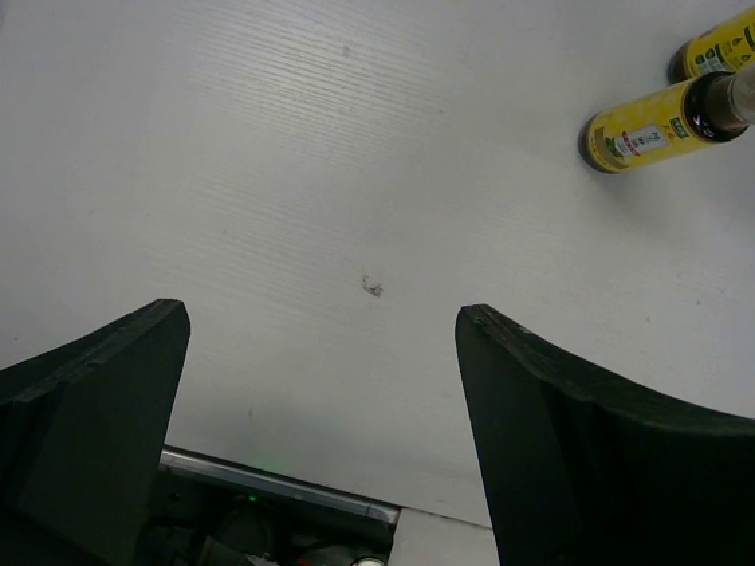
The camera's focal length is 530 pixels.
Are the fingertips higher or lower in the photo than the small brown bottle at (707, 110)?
lower
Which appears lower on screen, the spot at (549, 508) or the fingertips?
the spot at (549, 508)
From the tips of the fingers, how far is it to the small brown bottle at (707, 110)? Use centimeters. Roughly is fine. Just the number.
23
